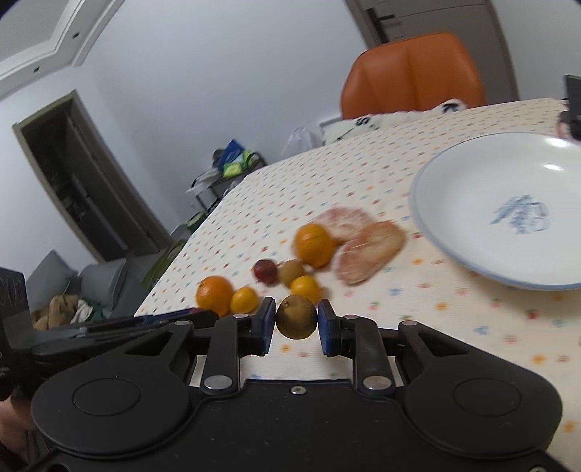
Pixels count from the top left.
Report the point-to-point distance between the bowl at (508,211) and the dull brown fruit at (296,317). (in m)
0.20

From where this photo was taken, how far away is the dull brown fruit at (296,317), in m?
0.12

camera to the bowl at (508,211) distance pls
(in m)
0.18

